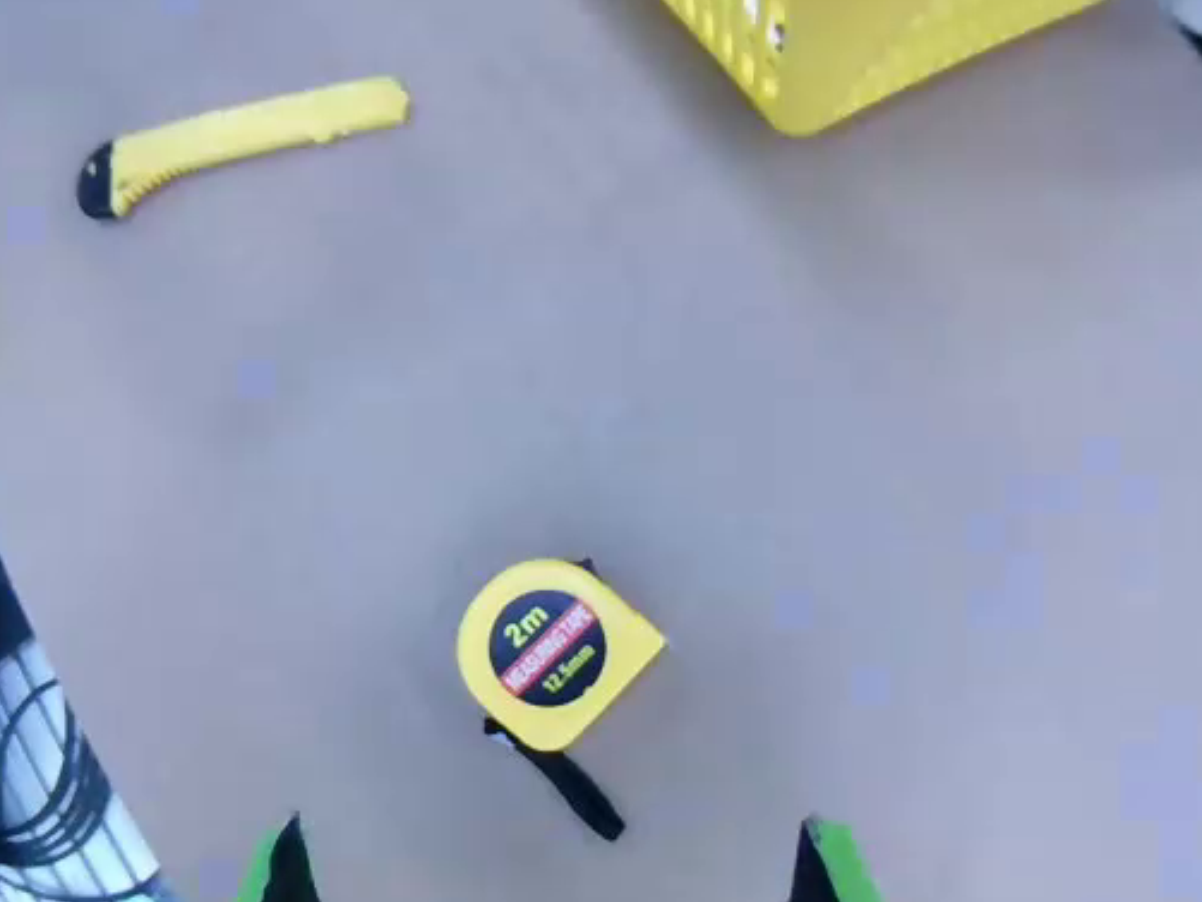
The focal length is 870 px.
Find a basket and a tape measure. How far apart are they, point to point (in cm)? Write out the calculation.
Basket: pixel (814, 46), depth ≈ 21.0 cm
Tape measure: pixel (553, 646), depth ≈ 28.6 cm
Difference in the image plane ≈ 19.0 cm
Depth difference = 28.6 - 21.0 = 7.6 cm
Distance = √(difference in the image plane² + depth difference²) = √(19.0² + 7.6²) = 20.5 cm
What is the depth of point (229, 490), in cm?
31.7
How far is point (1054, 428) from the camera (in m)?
0.287
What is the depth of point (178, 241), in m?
0.316
